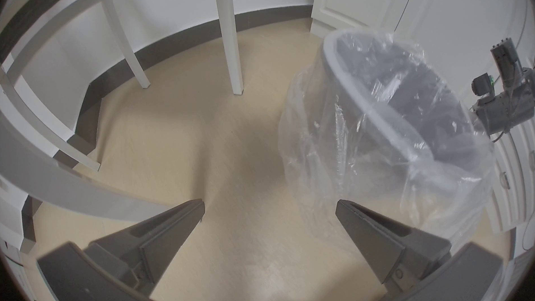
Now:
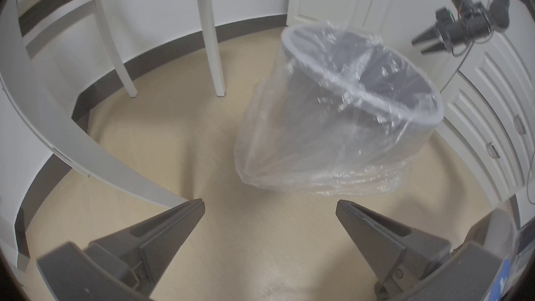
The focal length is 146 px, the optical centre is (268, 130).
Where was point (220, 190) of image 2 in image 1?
[232, 201]
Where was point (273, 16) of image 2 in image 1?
[297, 6]
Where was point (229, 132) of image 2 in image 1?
[245, 137]
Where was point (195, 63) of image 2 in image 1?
[211, 53]
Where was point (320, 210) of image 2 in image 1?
[331, 230]
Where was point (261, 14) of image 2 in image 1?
[284, 4]
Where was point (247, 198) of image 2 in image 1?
[259, 212]
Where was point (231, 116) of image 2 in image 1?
[248, 119]
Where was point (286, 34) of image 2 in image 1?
[328, 43]
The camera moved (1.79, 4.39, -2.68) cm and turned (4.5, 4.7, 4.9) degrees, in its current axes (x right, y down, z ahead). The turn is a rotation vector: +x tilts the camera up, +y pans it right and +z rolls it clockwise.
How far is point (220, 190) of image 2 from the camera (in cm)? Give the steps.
Match in image 1: (232, 201)
Lens distortion: too large to triangulate
Estimated depth ≈ 27.4 cm
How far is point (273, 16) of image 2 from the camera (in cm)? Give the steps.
Match in image 1: (297, 6)
Lens distortion: too large to triangulate
Estimated depth ≈ 82.2 cm
